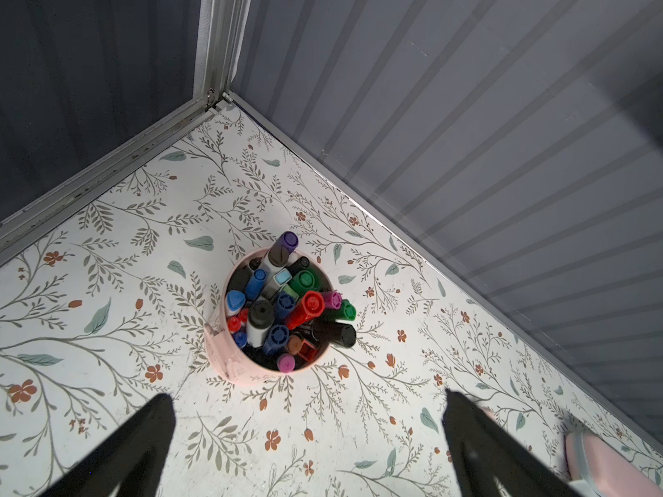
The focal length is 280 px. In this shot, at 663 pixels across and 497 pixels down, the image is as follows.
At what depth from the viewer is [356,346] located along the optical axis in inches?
14.23

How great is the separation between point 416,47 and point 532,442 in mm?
540

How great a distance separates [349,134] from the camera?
44.9cm

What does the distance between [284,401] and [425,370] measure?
20.9 centimetres

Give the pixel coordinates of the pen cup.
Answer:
(222, 361)

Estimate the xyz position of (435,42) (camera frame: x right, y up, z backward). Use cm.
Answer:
(11.9, 22.4, -33.4)

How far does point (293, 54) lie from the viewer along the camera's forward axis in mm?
398

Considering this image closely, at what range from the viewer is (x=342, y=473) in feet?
0.956

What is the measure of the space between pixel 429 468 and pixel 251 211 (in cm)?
36.8

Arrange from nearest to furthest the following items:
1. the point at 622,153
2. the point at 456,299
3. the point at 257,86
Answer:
the point at 622,153, the point at 257,86, the point at 456,299

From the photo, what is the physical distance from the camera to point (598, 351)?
547 millimetres

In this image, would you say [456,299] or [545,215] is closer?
[545,215]

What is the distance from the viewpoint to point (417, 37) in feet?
1.105

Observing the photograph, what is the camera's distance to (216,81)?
0.446 metres

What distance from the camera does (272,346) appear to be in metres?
0.172

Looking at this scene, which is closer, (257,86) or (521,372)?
(257,86)

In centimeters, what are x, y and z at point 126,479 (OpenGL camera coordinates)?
(-5.4, -5.7, -6.8)

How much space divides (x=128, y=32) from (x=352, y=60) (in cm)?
26.4
